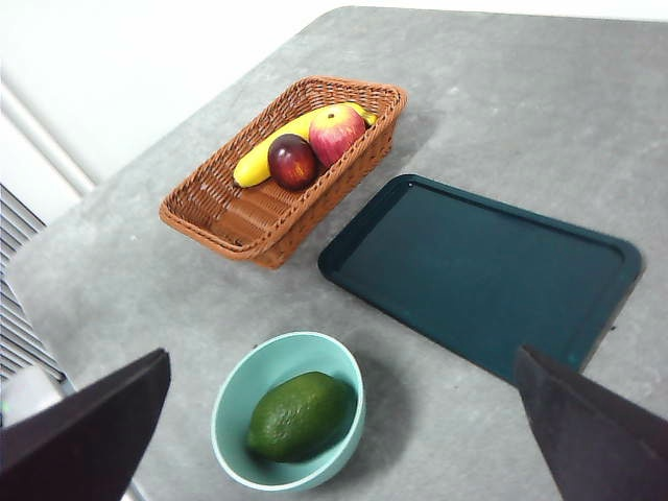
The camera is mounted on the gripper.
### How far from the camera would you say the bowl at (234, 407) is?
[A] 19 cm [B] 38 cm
[B]

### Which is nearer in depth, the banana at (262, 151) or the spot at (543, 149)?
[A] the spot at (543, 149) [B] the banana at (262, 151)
[A]

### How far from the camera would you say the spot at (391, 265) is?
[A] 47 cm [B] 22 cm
[A]

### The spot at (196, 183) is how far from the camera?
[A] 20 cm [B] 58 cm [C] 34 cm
[B]

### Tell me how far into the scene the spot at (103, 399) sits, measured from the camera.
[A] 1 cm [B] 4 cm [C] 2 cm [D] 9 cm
[D]

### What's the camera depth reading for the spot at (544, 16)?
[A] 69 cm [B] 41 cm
[A]

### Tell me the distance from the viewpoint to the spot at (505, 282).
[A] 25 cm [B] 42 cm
[B]

